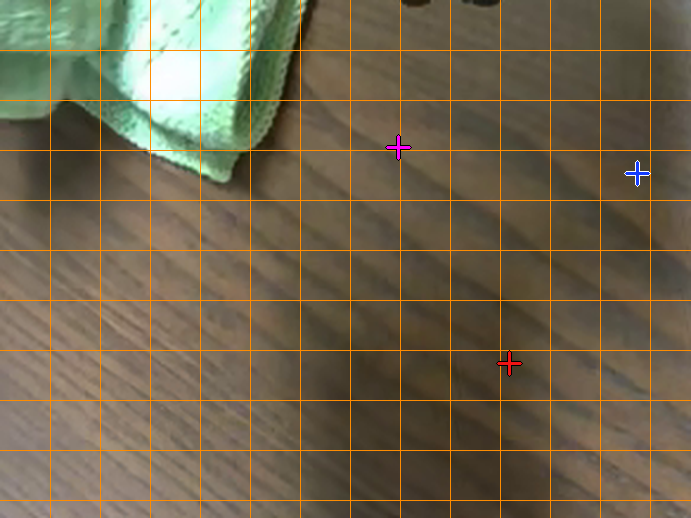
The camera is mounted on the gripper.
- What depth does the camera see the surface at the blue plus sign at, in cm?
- It's roughly 16.4cm from the lens.
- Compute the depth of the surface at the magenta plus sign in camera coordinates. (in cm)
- Depth: 19.3cm.
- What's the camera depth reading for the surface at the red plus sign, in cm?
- Depth: 18.1cm.
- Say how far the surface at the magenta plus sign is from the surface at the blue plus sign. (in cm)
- They're about 6.0cm apart.
